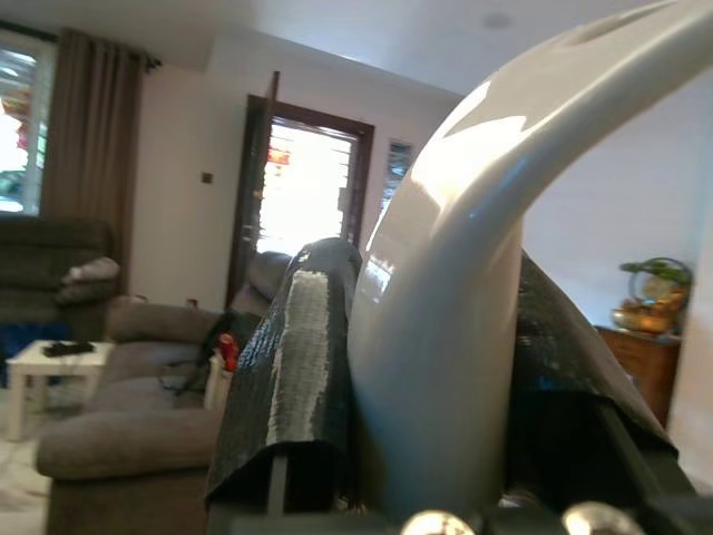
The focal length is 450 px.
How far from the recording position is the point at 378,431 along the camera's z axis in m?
0.061

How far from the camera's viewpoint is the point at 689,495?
6.8 cm

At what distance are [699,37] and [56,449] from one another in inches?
43.42

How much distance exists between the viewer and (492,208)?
0.068 m

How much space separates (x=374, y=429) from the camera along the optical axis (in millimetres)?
62

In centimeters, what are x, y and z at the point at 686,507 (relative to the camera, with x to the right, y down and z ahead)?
(7.1, 5.2, 9.5)

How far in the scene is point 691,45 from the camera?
0.061 m

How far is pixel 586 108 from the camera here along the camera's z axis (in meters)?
0.064

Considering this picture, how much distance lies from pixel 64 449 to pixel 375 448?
1.041 m

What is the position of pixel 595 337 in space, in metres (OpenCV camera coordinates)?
(0.040, 0.013, 0.075)

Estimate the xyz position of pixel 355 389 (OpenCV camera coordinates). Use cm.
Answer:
(0.0, 1.8, 6.3)

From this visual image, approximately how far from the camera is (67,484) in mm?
830

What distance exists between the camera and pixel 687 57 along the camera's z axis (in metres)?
0.061

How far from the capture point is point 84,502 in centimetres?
84.0

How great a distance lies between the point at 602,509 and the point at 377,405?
40 mm
